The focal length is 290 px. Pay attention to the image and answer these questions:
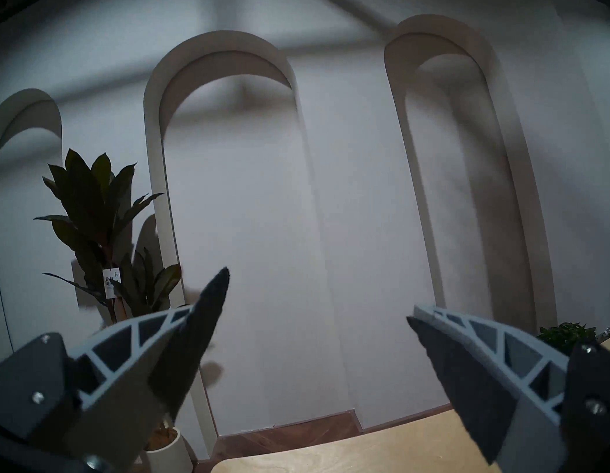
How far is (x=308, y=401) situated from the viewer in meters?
1.546

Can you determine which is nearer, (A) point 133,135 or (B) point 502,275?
(A) point 133,135

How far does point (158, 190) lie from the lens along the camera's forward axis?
1411 mm

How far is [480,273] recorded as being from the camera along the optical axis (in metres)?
1.617

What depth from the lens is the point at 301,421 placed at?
60.51 inches

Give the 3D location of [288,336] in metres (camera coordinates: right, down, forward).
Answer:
(-0.090, 0.549, 1.551)

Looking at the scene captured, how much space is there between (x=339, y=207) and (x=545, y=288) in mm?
1377

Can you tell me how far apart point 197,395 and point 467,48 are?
2.658 m

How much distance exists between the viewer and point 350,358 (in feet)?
4.523

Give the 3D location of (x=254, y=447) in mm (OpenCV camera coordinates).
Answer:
(-263, 1084, 1365)

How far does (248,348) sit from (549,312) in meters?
1.809

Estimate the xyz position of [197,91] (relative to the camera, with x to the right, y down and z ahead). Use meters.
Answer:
(-0.626, -0.831, 1.558)

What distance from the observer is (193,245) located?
5.041ft

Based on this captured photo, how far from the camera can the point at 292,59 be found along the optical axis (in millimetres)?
1403

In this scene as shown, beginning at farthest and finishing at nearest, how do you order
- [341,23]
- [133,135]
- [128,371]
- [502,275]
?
[502,275]
[341,23]
[133,135]
[128,371]

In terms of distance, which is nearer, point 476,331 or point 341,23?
point 476,331

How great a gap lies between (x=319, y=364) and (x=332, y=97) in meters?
1.438

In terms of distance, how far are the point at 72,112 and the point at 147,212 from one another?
733mm

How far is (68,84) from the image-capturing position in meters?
1.324

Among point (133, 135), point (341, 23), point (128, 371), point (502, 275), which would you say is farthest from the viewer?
point (502, 275)

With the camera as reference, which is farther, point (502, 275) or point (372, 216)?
point (502, 275)

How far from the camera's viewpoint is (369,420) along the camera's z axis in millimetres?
1375

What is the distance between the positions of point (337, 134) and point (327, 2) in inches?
32.12
